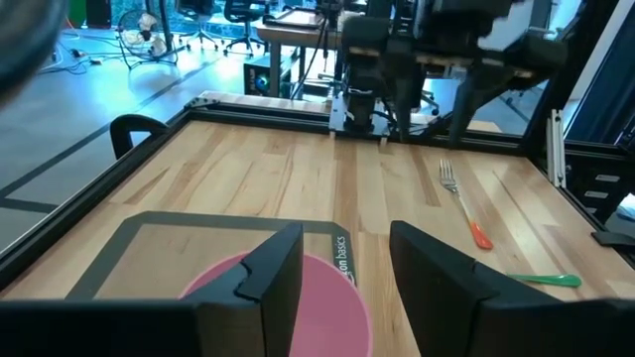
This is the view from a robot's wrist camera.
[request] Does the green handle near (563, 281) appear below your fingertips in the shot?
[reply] yes
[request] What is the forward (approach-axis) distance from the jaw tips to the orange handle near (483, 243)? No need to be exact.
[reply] 287 mm
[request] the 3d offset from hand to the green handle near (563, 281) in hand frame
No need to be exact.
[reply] 290 mm right, then 194 mm down, then 231 mm forward
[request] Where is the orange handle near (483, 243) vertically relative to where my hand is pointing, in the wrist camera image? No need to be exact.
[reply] 174 mm down
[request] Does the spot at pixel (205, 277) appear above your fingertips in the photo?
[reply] no
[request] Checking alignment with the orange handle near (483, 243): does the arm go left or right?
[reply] right
